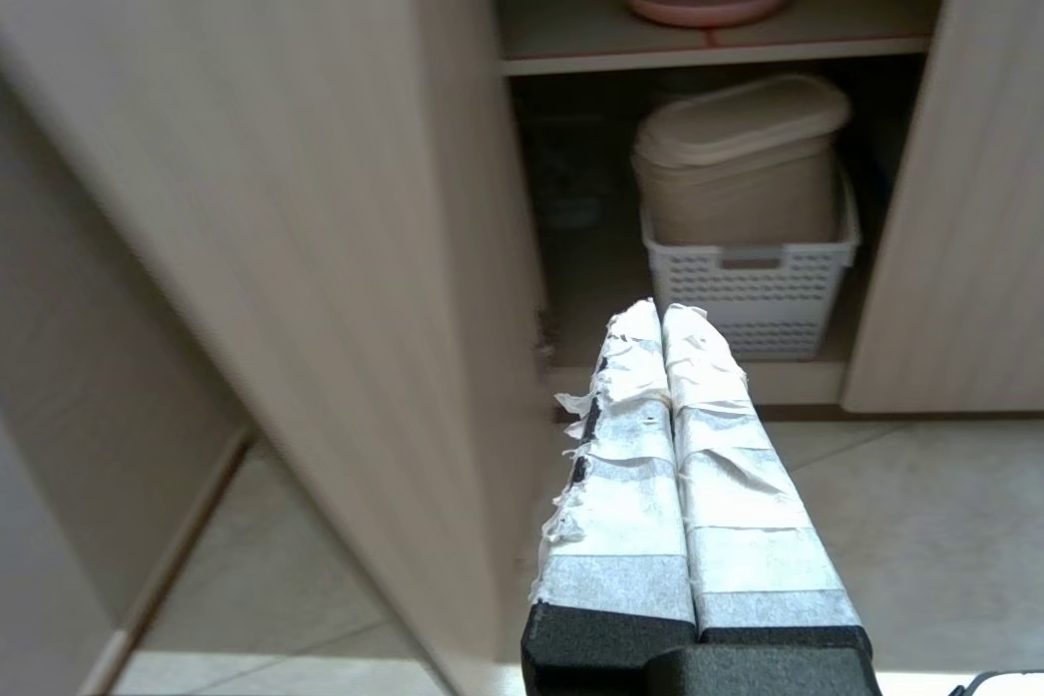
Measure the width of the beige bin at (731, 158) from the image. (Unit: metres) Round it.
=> 0.23 metres
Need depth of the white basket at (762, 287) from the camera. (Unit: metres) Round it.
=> 0.83 metres
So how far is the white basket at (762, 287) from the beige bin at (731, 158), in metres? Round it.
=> 0.18 metres
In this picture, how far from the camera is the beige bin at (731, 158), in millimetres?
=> 726 millimetres
